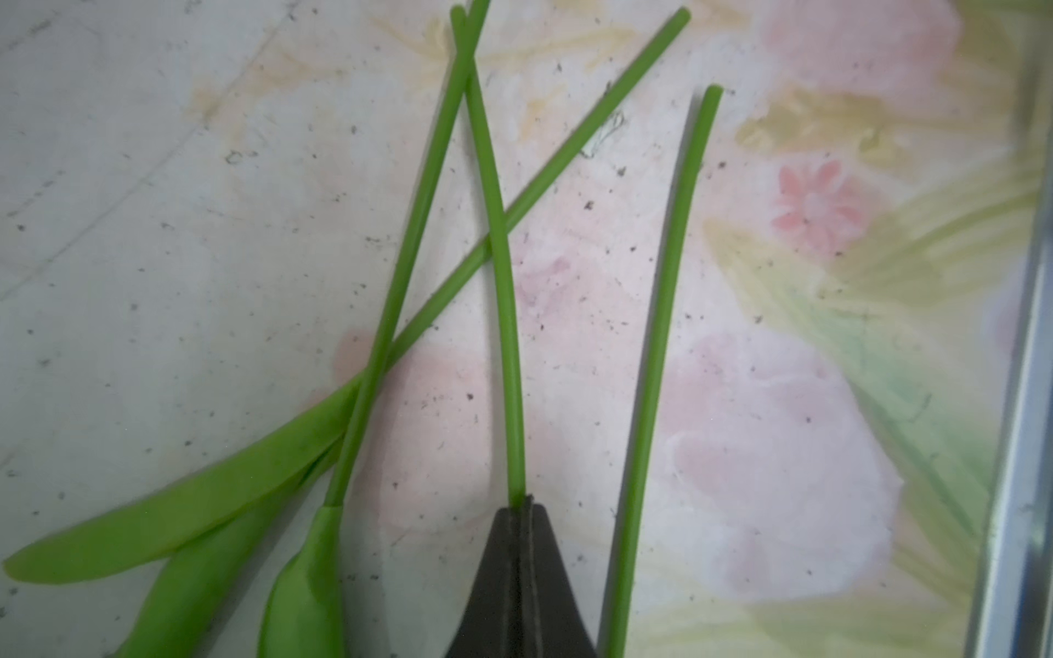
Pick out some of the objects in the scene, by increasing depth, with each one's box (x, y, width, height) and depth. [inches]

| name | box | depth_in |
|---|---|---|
| green plastic leaf | [258, 506, 88, 152] | 3.6 |
| green plastic leaf | [117, 446, 220, 212] | 3.7 |
| green plastic leaf | [4, 378, 354, 206] | 3.8 |

